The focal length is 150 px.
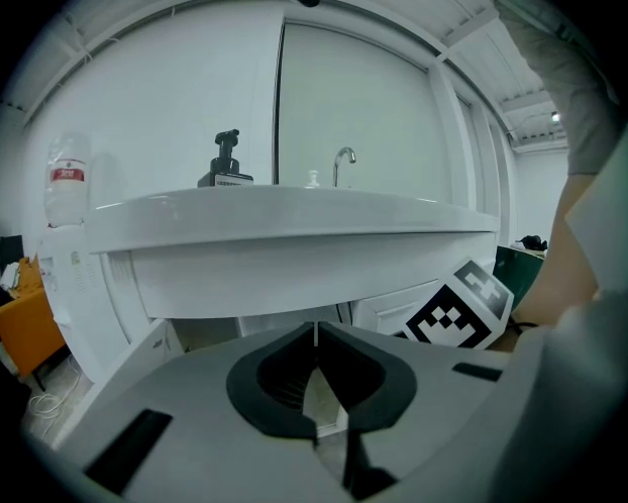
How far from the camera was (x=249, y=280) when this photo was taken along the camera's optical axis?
0.537 feet

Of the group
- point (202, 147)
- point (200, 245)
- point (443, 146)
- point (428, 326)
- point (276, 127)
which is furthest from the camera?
point (443, 146)

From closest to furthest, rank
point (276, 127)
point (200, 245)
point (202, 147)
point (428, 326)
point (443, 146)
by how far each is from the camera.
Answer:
point (428, 326), point (200, 245), point (202, 147), point (276, 127), point (443, 146)

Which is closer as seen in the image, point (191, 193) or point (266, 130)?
point (191, 193)

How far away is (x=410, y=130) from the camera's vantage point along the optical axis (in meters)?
0.89

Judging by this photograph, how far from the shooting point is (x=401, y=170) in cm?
92.3

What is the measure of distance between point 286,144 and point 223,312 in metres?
0.86

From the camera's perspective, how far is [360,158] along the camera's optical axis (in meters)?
0.84

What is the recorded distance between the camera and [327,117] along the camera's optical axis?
743 mm

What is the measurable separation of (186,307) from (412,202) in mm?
321

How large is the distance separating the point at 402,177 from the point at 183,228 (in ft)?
4.01

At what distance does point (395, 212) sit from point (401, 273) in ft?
0.33

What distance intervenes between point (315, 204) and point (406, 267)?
179 millimetres

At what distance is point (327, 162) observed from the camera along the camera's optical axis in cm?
79.3

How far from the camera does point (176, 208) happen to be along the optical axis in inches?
4.30

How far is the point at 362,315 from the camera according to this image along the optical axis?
8.44 inches

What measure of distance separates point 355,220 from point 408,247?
120 mm

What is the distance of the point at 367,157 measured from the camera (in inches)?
33.27

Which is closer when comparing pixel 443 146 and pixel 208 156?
pixel 208 156

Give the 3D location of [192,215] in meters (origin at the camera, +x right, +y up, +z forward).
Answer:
(-0.109, 0.032, 0.114)

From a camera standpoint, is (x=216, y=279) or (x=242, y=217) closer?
(x=242, y=217)

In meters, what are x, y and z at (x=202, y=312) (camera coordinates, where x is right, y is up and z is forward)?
(-0.136, -0.075, 0.155)

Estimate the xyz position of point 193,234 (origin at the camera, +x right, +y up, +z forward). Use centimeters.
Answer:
(-11.0, 1.5, 11.8)
